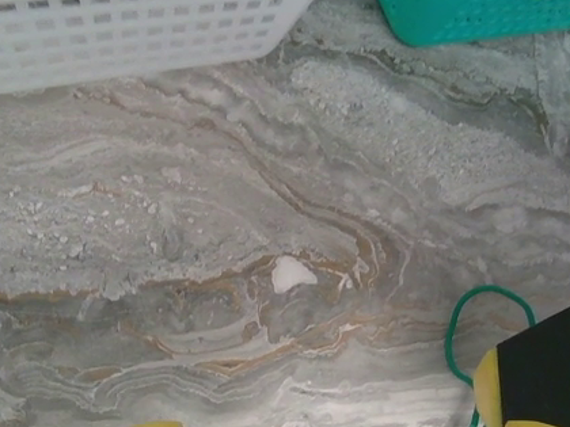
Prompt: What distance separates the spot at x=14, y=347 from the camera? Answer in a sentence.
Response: From the lens, the spot at x=14, y=347 is about 0.221 metres away.

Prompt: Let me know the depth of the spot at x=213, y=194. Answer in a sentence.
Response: The picture puts the spot at x=213, y=194 at a depth of 0.266 metres.

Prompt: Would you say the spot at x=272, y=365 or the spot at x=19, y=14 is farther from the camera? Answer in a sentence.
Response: Measured from the camera, the farther of the spot at x=272, y=365 and the spot at x=19, y=14 is the spot at x=272, y=365.

